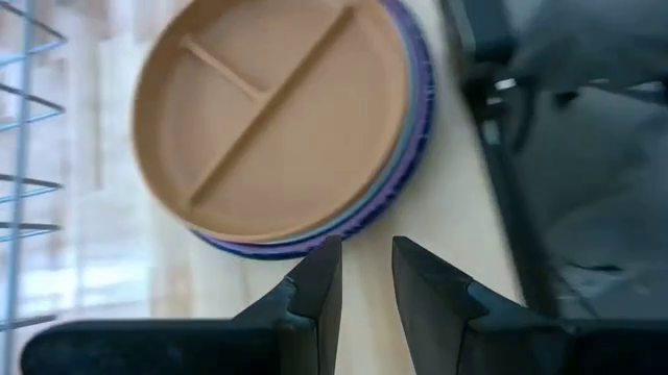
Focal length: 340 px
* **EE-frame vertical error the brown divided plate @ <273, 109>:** Up: 3.0cm.
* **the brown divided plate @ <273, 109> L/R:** Left.
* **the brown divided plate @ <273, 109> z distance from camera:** 22.1cm.
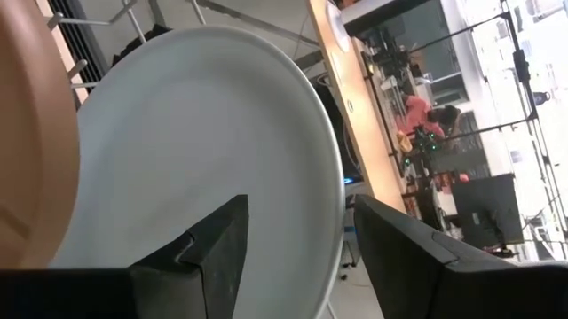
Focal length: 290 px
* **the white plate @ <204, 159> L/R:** Left.
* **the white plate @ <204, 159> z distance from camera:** 15.4cm.
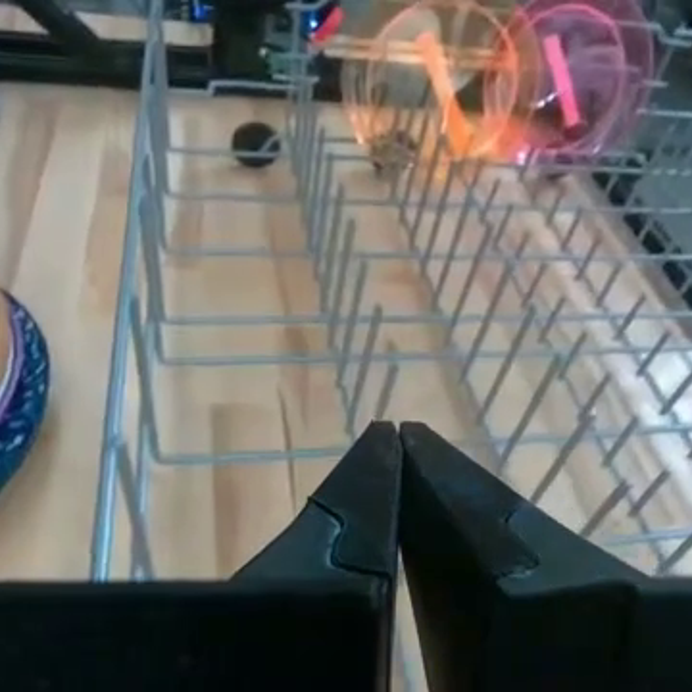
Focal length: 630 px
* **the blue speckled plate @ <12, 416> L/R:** Left.
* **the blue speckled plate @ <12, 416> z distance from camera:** 32.1cm.
